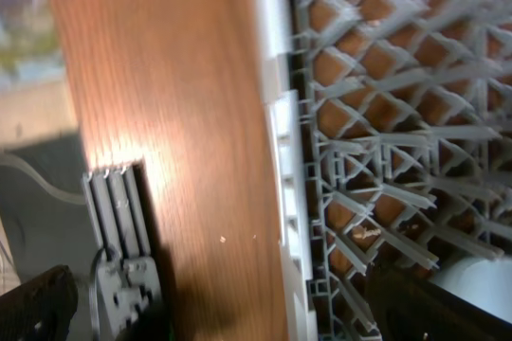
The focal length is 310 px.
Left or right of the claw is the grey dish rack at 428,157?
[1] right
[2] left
1
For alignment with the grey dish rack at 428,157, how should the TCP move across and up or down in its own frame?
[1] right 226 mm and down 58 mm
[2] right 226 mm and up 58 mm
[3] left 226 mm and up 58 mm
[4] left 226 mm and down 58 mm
1
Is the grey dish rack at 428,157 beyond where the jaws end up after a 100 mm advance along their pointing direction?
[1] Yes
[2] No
1
